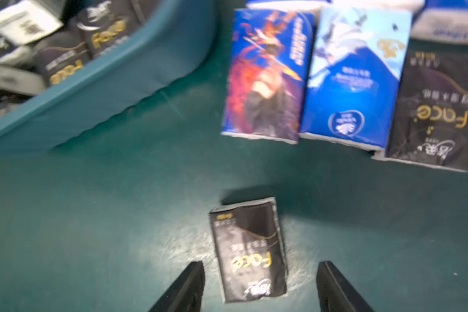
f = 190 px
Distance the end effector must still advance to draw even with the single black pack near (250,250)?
Approximately 1.4 in.

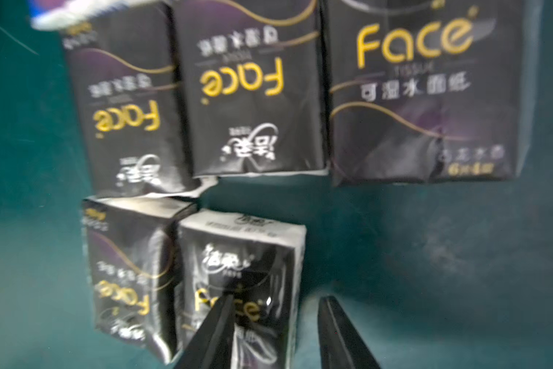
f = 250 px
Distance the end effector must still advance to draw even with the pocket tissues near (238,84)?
Approximately 0.7 in.

